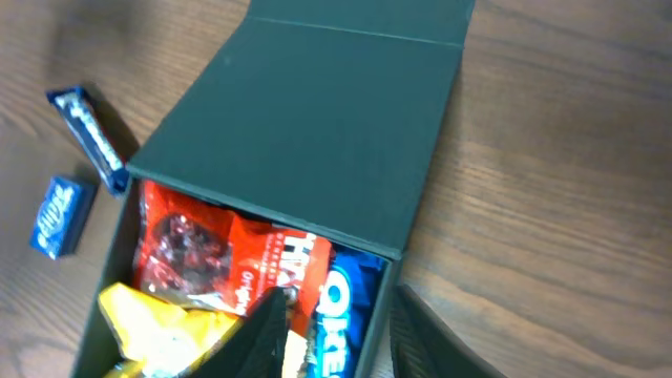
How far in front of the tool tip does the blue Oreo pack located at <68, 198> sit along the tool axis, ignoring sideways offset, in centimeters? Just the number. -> 22.2
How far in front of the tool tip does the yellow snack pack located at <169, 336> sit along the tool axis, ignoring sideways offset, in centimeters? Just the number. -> 9.8
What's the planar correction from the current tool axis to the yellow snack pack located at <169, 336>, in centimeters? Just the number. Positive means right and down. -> -11.4, 12.1
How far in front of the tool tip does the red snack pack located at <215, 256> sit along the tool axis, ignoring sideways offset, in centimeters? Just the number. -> 13.5
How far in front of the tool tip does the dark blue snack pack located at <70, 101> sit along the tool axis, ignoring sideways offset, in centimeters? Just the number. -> 27.1
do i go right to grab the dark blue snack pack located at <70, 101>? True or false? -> false
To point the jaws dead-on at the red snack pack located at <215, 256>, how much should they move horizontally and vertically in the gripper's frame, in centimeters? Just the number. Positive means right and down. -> -8.8, 8.0
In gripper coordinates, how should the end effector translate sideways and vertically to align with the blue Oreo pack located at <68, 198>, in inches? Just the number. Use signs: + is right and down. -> -10.2, 3.0
